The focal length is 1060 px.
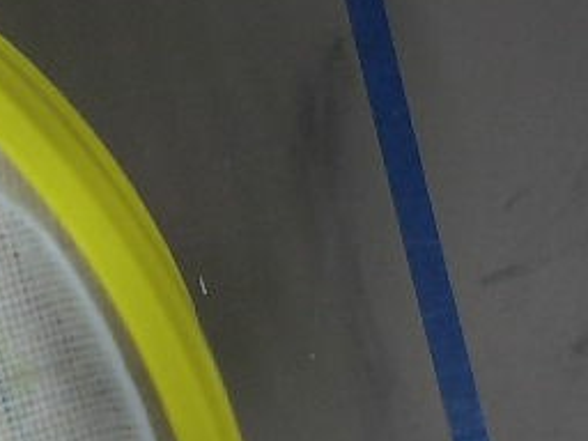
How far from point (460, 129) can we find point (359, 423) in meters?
0.085

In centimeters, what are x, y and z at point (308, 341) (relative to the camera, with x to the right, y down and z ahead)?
(0.4, 3.3, 29.2)

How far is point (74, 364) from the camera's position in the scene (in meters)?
0.154

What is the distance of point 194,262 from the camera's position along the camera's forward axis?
0.940 feet

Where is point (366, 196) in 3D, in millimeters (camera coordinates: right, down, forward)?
(19, -7, 293)

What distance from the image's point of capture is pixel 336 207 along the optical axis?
29.2 cm

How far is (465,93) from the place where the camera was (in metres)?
0.297

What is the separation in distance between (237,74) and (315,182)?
36 mm

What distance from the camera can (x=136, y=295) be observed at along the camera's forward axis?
0.123 meters

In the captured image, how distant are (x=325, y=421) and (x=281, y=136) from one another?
7.9 cm

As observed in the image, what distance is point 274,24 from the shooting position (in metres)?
0.288

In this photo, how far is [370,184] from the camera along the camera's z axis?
0.963 ft

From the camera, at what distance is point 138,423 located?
0.153 m

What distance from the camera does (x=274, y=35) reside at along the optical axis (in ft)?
0.945

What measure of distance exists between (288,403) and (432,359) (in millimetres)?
41

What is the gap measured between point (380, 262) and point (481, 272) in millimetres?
28

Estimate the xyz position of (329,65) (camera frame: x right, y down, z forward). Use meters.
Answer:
(0.009, -0.042, 0.291)

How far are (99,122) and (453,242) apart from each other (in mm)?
102
